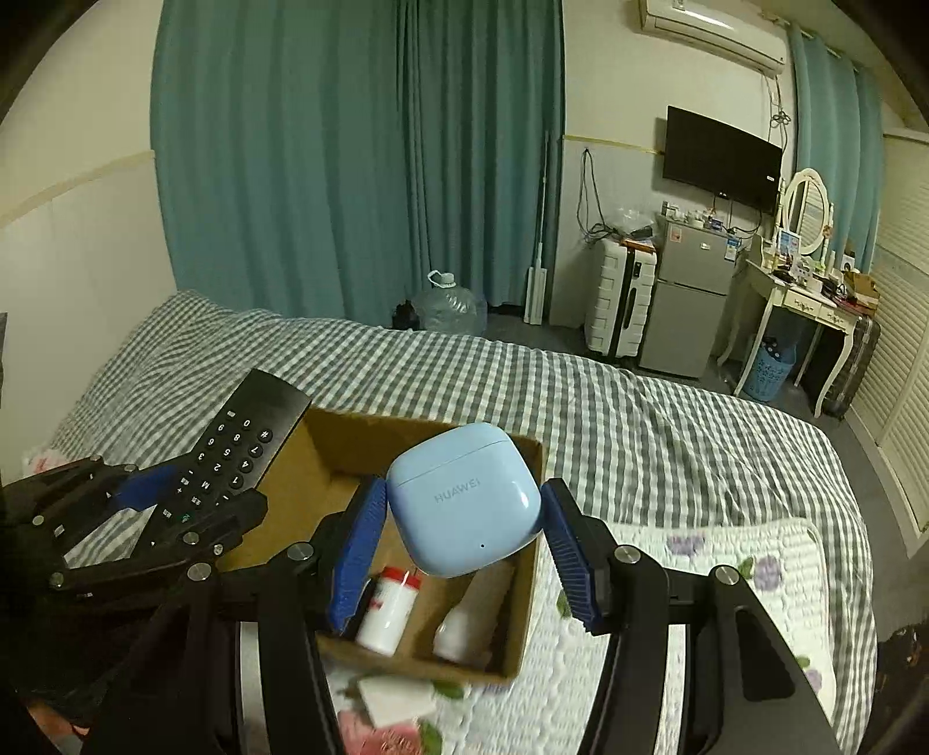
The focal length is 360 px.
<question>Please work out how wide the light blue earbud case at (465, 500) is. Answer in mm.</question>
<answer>47 mm</answer>
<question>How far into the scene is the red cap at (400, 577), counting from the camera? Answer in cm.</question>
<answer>26.6 cm</answer>
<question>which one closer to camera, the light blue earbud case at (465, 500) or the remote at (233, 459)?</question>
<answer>the light blue earbud case</answer>
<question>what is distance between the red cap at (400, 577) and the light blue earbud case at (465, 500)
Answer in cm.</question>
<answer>20.5 cm</answer>
